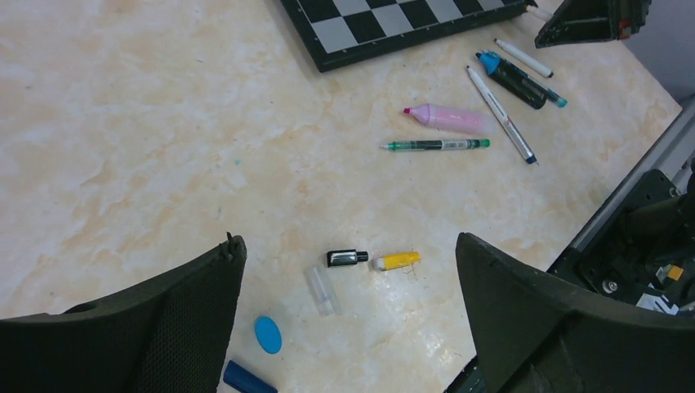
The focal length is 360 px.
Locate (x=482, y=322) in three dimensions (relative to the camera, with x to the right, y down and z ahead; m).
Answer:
(0.044, 0.043, 0.120)

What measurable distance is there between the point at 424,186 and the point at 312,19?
7.75 inches

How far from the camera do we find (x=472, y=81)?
0.405 m

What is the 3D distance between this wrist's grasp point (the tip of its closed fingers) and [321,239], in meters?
0.157

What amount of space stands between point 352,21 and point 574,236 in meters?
0.325

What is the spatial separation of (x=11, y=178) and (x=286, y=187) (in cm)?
19.8

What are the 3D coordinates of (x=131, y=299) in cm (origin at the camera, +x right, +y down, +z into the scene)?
(-5.2, 2.4, 8.3)

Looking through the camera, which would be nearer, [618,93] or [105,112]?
[105,112]

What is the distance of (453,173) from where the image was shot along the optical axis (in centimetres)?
35.9

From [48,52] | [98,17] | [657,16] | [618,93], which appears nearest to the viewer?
[48,52]

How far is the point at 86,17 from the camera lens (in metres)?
0.306

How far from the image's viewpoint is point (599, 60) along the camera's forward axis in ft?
1.583

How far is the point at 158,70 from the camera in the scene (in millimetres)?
308

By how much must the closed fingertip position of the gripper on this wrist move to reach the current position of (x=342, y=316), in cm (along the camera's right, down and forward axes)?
(-0.9, 7.8, 13.8)

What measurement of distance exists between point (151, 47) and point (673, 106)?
65.9 centimetres

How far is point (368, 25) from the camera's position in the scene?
14.21 inches

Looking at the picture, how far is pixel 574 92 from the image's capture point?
447 mm

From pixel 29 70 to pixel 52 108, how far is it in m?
0.038

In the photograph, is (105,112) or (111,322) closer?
(111,322)

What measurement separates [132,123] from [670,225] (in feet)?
1.618

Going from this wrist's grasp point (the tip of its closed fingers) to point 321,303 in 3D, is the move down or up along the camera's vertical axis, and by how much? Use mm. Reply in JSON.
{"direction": "down", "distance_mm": 66}

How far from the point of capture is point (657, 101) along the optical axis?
19.26 inches

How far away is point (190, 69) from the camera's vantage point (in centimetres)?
31.7

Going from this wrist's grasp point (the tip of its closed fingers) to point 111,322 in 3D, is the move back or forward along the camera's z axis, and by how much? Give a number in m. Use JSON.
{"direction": "back", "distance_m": 0.082}

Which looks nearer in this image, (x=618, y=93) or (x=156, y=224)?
(x=156, y=224)

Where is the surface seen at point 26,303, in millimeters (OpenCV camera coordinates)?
(-219, 72, 235)

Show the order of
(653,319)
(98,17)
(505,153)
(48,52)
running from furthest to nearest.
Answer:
(505,153)
(98,17)
(48,52)
(653,319)
